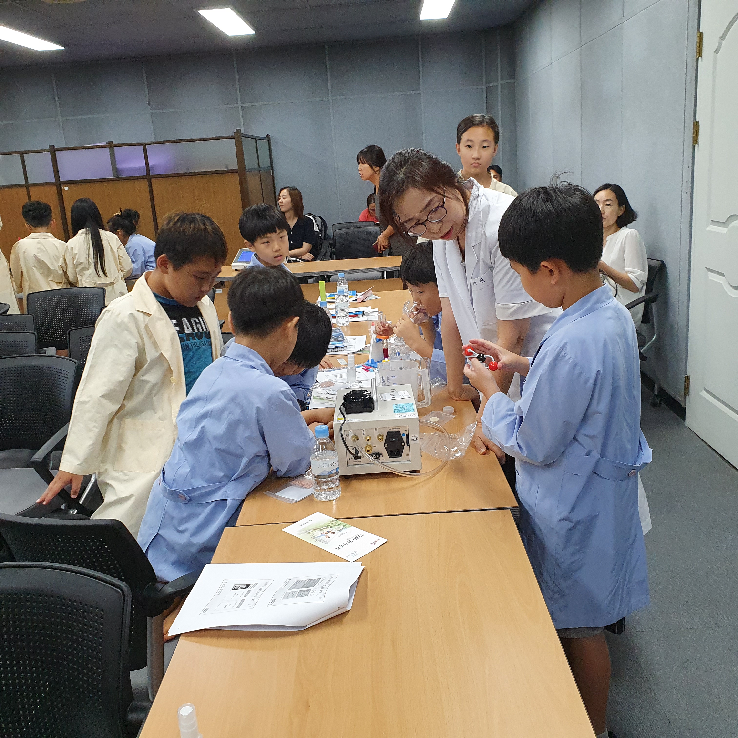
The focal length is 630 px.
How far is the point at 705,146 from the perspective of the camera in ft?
10.1

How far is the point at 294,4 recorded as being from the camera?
19.4ft

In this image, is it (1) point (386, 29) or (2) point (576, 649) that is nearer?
(2) point (576, 649)

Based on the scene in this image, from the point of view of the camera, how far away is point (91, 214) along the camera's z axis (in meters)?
4.97

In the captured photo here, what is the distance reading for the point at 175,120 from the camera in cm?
828

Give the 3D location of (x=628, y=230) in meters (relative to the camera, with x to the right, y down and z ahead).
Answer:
(1.54, -0.82, 3.70)

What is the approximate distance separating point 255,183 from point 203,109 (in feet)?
5.06

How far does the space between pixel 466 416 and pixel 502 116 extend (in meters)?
7.01

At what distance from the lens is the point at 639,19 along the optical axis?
3.86 metres

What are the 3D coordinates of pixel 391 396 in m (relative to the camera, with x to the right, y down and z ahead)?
(0.06, 0.08, 1.74)

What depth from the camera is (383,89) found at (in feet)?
26.8

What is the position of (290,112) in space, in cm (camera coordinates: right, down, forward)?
(-103, -338, 823)

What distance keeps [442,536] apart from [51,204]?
23.8 ft

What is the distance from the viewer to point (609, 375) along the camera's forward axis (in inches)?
49.9

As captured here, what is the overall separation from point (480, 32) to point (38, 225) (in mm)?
5898

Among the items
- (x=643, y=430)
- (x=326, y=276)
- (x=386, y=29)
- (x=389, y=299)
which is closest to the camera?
(x=643, y=430)

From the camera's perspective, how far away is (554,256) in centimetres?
128

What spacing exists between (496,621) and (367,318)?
8.81 ft

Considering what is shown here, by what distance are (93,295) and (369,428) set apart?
2.93 meters

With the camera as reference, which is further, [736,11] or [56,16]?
[56,16]

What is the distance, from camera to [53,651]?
1110 millimetres

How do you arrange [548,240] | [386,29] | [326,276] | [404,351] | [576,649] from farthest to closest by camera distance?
[386,29]
[326,276]
[404,351]
[576,649]
[548,240]

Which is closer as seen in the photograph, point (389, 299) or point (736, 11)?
point (736, 11)
